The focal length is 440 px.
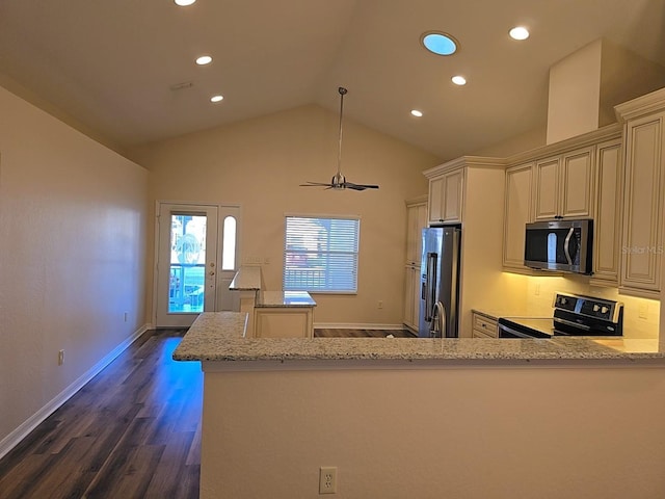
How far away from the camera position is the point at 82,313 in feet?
13.5

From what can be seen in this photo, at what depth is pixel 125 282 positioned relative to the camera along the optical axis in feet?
18.2

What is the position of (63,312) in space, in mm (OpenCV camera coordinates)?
(-2256, 528, 3688)

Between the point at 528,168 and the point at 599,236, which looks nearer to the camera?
the point at 599,236

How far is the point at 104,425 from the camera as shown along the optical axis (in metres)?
3.28

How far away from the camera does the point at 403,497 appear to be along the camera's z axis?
5.86ft

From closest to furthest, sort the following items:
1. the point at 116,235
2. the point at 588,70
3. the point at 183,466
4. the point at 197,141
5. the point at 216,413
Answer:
1. the point at 216,413
2. the point at 183,466
3. the point at 588,70
4. the point at 116,235
5. the point at 197,141

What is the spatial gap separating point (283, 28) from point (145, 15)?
1337 millimetres

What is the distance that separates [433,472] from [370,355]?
0.58 meters

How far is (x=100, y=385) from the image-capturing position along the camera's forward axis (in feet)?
13.7

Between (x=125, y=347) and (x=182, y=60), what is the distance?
11.6ft

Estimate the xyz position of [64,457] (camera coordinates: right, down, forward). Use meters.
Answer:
(-1.69, 1.31, 2.77)

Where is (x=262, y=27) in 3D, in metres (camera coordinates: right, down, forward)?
(-0.63, -1.98, 3.92)

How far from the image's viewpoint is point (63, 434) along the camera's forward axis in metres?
3.11

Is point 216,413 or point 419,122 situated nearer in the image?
point 216,413

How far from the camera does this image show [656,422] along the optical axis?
1952 millimetres

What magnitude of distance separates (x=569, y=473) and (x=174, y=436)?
99.0 inches

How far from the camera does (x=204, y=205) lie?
6801mm

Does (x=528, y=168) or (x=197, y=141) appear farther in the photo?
(x=197, y=141)

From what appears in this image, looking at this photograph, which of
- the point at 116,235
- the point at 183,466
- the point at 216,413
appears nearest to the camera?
the point at 216,413

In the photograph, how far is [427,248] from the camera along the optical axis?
15.2 feet

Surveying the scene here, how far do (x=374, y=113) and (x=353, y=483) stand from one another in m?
5.51

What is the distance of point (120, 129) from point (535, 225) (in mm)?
4934
